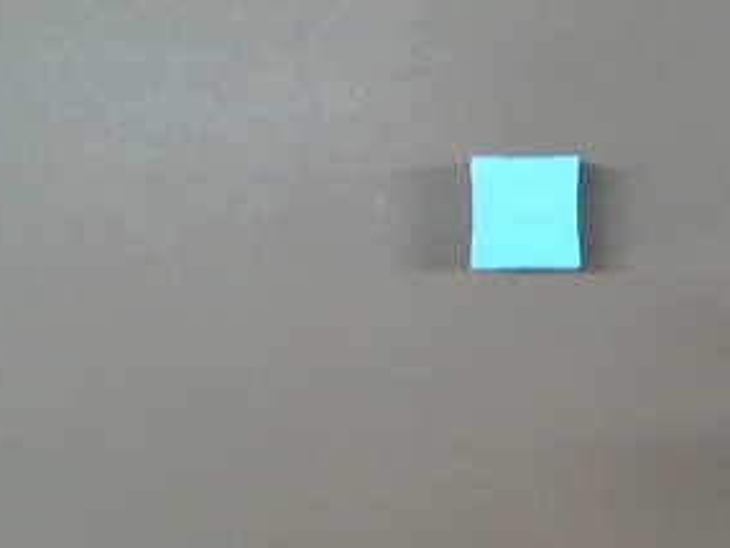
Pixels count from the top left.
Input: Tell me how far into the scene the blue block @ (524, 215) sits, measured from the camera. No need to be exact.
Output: ~53 cm
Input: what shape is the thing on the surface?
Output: it looks roughly square from above, with slightly curved-in sides.
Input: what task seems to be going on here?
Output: it's hard to say for sure, but the camera may be looking down at a block before picking it up.
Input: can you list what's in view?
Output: there's just a light blue block on a plain grayish-brown surface.
